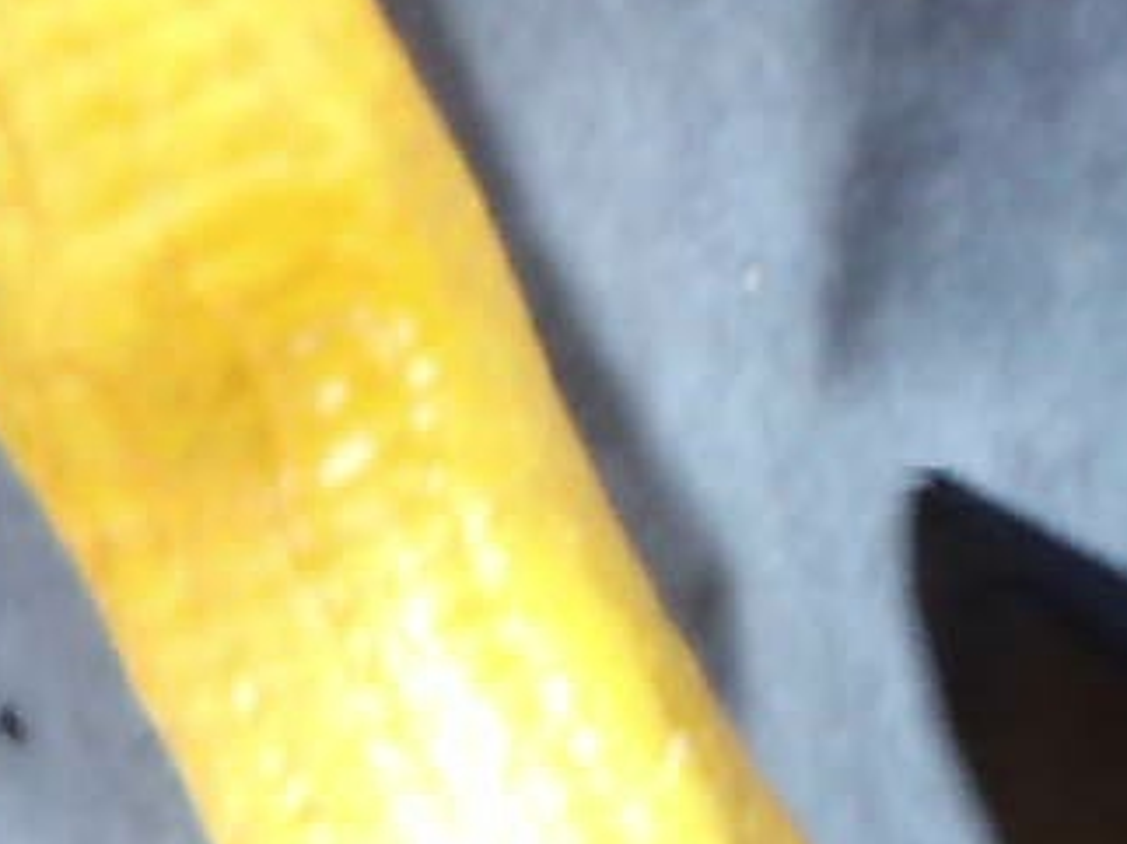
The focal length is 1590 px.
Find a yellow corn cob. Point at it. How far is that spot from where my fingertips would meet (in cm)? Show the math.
Where the fingertips would meet: pixel (424, 530), depth ≈ 13.3 cm
Yellow corn cob: pixel (201, 232), depth ≈ 10.1 cm
Forward = object depth − fingertip depth = 10.1 − 13.3 = -3.2 cm
Right of the fingertips ≈ -1.4 cm
Down from the fingertips ≈ -2.5 cm
Straight-line distance = √(forward² + right² + down²) = √((-3.2)² + (-1.4)² + (-2.5)²) = 4.3 cm
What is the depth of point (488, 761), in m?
0.111
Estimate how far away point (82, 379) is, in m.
0.104
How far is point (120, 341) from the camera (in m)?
0.103
